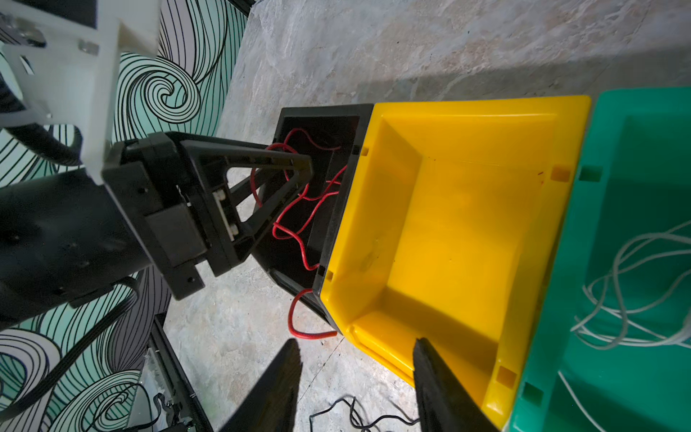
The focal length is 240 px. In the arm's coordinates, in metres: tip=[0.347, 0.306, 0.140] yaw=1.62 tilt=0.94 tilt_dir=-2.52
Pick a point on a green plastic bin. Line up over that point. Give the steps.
Green plastic bin: pixel (632, 185)
Going straight down, the gripper lands at: (448, 317)
Error right in the image ≈ 0.116 m
Error up in the image ≈ 0.075 m
Image right, in the arm's axes = (cos(yaw), sin(yaw)) = (cos(1.62), sin(1.62)) = (-0.049, 0.999)
Image up, in the arm's axes = (-sin(yaw), cos(yaw)) = (-0.999, -0.049)
Move = error right × image right + error up × image up = 0.116 × (-0.049, 0.999) + 0.075 × (-0.999, -0.049) = (-0.081, 0.112) m
Target = tip + move = (0.347, 0.306) + (-0.081, 0.112) = (0.266, 0.418) m
Length of the move = √((-0.081)² + 0.112²) = 0.138 m
Already lined up (within 0.02 m)? 0.138 ≥ 0.02, so no
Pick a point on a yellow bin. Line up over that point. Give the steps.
Yellow bin: pixel (440, 264)
Going straight down, the gripper lands at: (448, 317)
Error right in the image ≈ -0.003 m
Error up in the image ≈ 0.038 m
Image right, in the arm's axes = (cos(yaw), sin(yaw)) = (cos(1.62), sin(1.62)) = (-0.049, 0.999)
Image up, in the arm's axes = (-sin(yaw), cos(yaw)) = (-0.999, -0.049)
Move = error right × image right + error up × image up = -0.003 × (-0.049, 0.999) + 0.038 × (-0.999, -0.049) = (-0.038, -0.005) m
Target = tip + move = (0.347, 0.306) + (-0.038, -0.005) = (0.309, 0.301) m
Length of the move = √((-0.038)² + (-0.005)²) = 0.038 m
Already lined up (within 0.02 m)? 0.038 ≥ 0.02, so no
